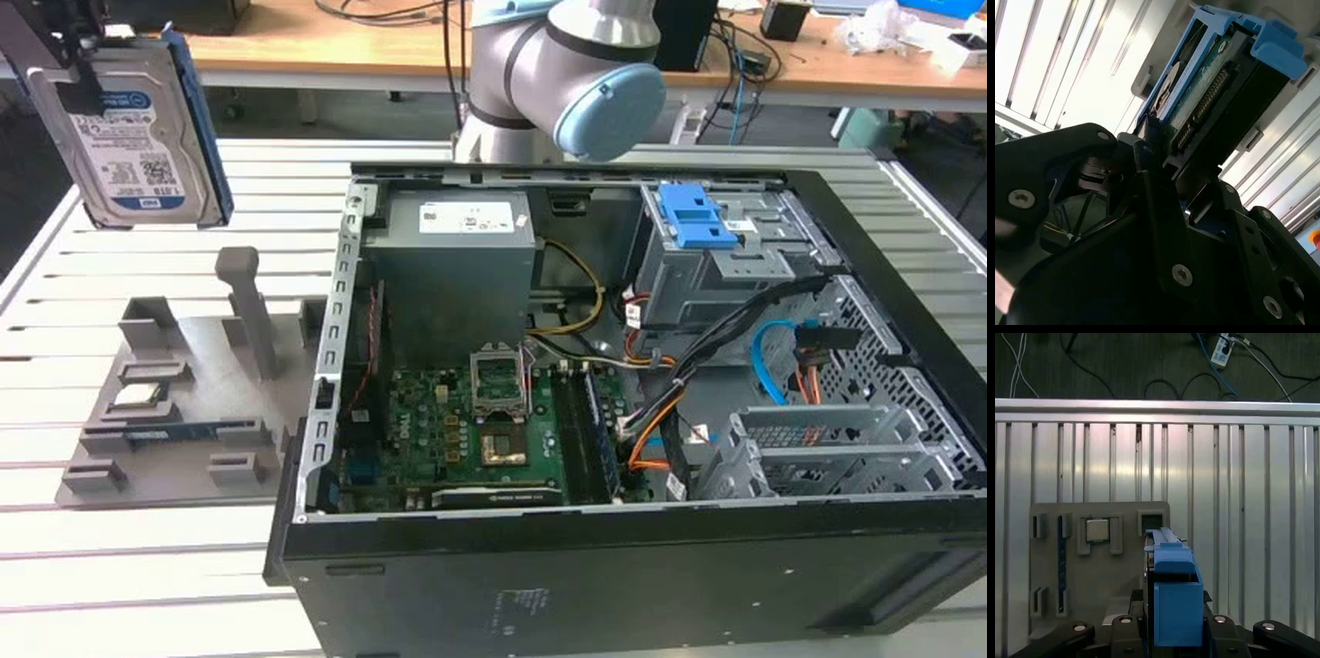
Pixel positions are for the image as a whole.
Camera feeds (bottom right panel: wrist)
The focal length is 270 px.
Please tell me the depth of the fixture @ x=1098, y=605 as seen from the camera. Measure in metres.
0.394 metres
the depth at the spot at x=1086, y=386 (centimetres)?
125.9 centimetres
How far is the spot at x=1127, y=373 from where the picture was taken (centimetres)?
126.8 centimetres
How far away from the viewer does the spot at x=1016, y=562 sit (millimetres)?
397 millimetres
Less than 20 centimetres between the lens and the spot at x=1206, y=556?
No
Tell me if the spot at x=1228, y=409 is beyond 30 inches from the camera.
No
